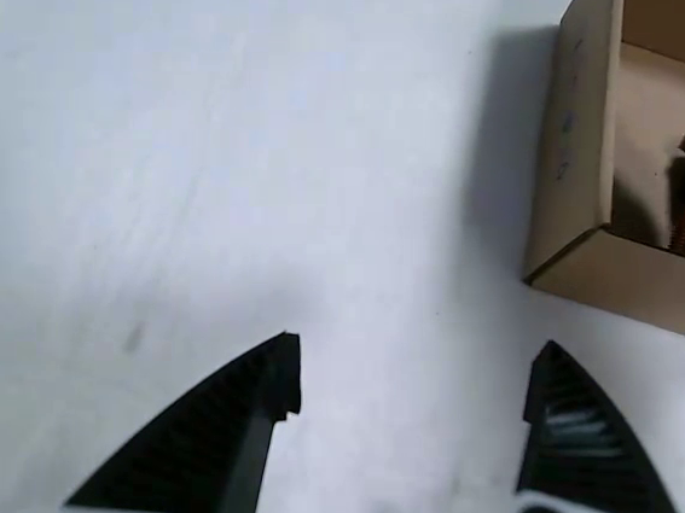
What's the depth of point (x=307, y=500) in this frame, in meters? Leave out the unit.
0.173

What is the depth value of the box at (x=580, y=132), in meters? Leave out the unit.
0.209

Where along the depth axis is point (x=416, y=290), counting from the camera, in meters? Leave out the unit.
0.211

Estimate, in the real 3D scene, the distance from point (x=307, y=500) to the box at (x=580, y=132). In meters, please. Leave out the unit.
0.164

